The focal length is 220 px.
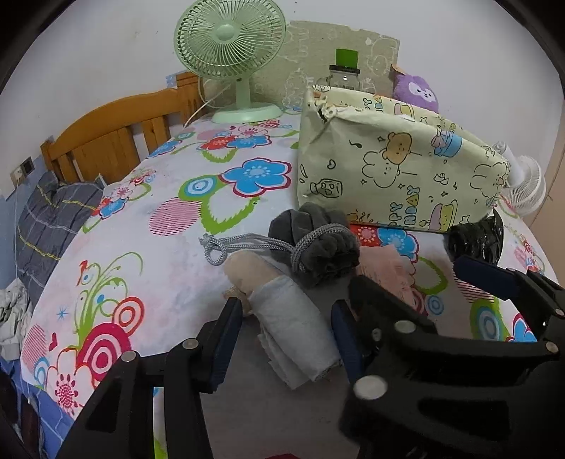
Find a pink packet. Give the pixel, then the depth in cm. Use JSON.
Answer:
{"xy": [388, 272], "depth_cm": 13.3}

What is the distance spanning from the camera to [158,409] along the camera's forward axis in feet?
0.25

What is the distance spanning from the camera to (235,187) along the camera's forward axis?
0.720 ft

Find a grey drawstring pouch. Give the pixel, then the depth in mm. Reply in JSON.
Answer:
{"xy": [317, 247], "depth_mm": 118}

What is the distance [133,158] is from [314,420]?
0.88 m

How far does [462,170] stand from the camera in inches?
4.73

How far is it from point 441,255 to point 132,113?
833 millimetres

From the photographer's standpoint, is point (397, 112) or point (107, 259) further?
point (397, 112)

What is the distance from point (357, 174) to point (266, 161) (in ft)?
0.53

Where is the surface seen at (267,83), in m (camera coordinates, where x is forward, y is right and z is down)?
(0.483, -0.048, -0.457)

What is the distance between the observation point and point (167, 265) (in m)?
0.15

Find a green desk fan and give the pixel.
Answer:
(230,57)

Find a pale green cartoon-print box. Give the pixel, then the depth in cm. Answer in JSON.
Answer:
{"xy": [395, 173], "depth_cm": 13.3}

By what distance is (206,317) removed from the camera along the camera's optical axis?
12.3 cm

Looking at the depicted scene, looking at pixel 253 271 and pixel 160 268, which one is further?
pixel 160 268

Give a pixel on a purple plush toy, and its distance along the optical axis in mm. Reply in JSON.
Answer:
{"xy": [417, 90], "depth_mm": 379}

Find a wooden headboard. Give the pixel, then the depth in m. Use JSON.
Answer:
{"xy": [117, 138], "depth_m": 0.528}

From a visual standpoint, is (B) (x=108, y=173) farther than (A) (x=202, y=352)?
Yes

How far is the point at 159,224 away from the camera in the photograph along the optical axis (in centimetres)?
18.2

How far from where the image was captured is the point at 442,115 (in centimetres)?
47.8

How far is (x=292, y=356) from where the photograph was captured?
0.315 ft

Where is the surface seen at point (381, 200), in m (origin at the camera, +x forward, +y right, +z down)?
(0.151, 0.073, -0.036)
